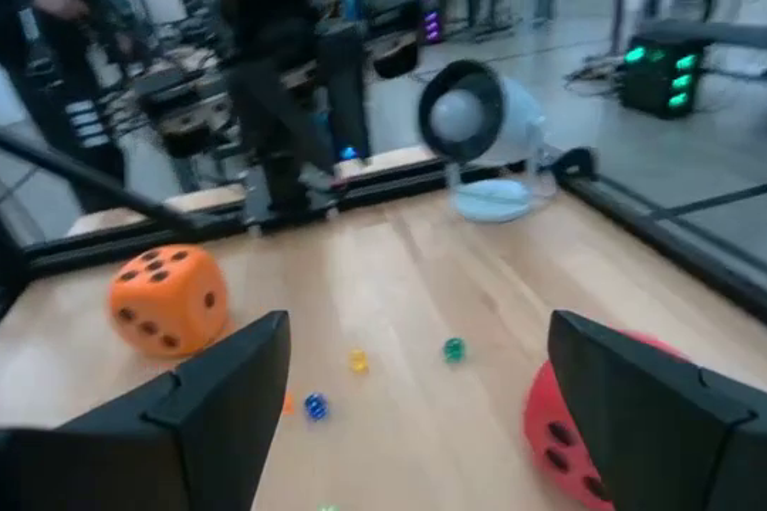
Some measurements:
Q: How far should the hand move laterally to line up with the die at (168, 288)? Tell me briefly.
A: Should be 19.6 cm to the left.
Q: Report the distance the die at (168, 288) lies ahead of the fingertips along the gripper's heading. Tell me briefly.
A: The die at (168, 288): 26.5 cm.
